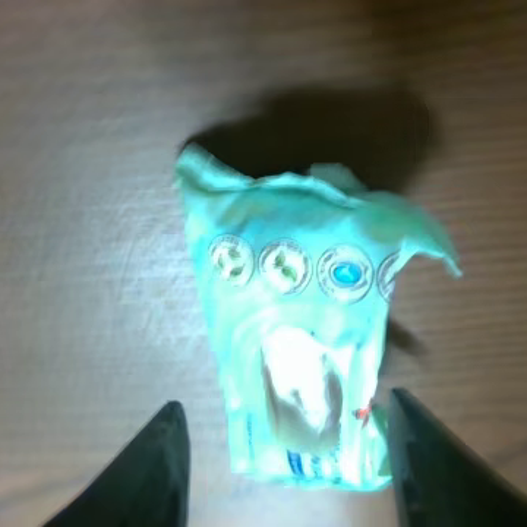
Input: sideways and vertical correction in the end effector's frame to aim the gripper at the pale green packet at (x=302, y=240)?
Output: Right: 0.6 centimeters, up: 3.5 centimeters
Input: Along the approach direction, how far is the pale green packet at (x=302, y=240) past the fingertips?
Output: 1.8 centimeters
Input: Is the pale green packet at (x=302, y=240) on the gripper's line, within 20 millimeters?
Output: No
